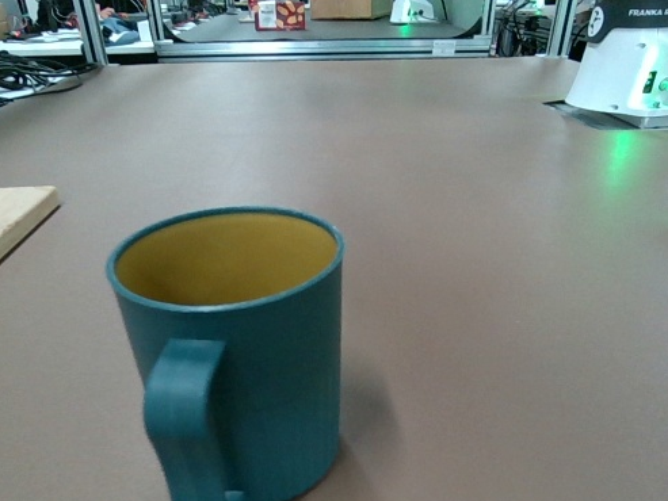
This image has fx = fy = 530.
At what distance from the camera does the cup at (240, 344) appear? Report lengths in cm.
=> 15.7 centimetres.
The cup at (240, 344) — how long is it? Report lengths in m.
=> 0.117 metres.
